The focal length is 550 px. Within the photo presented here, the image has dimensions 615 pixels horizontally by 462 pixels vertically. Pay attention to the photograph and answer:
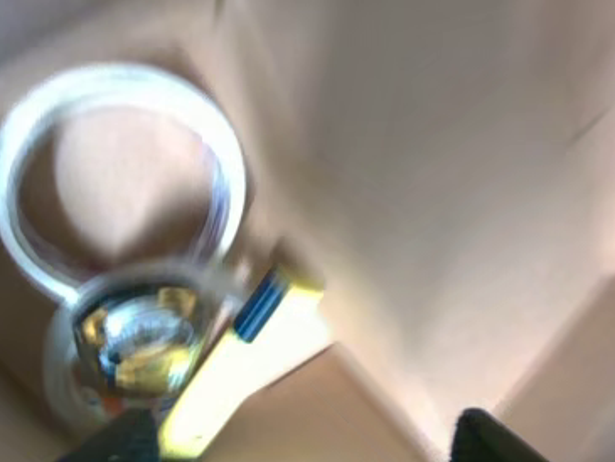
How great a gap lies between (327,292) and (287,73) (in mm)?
112

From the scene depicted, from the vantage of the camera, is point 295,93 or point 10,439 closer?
point 10,439

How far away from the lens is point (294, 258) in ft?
0.89

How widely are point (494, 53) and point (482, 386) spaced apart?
8.35 inches

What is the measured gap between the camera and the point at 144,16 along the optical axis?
0.21m

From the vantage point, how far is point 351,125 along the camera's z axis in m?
0.26

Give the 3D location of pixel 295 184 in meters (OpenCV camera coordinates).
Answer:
(-0.006, -0.022, 0.258)

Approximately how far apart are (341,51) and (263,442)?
179 mm

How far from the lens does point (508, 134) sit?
29.7 cm

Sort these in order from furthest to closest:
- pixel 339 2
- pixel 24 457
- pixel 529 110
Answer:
pixel 529 110, pixel 339 2, pixel 24 457

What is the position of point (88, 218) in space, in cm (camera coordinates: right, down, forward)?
(-9.1, -0.5, 22.5)

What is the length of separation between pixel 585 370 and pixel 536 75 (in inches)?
9.12

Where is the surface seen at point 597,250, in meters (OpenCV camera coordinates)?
(0.190, 0.013, 0.360)

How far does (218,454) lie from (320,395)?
2.14 inches

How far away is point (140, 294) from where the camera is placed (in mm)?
204

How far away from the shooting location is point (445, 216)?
30.0cm

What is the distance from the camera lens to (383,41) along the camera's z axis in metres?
0.25

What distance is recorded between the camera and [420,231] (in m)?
0.30

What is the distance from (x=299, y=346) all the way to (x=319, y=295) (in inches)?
1.11

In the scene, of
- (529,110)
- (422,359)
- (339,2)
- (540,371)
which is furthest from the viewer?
(540,371)

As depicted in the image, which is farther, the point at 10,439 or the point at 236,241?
the point at 236,241

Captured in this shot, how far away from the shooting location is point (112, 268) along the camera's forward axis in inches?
9.28

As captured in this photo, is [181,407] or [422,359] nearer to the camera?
[181,407]
